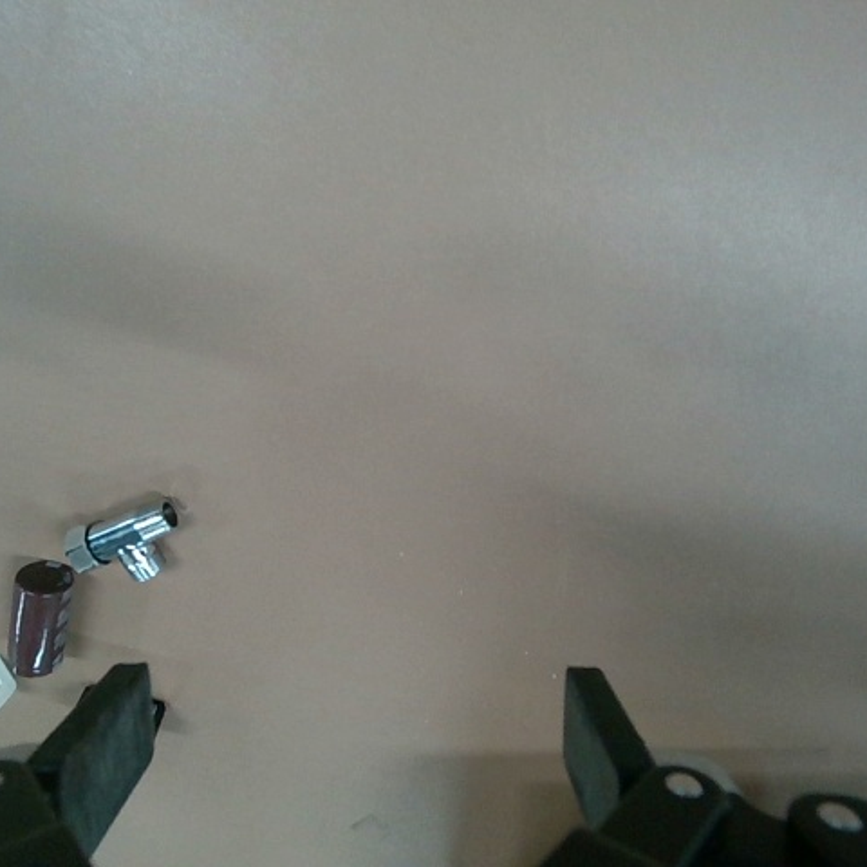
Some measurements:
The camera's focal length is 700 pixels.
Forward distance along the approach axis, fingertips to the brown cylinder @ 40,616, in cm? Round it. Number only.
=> 21
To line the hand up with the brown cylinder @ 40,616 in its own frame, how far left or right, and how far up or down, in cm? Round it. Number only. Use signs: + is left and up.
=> [19, -5]
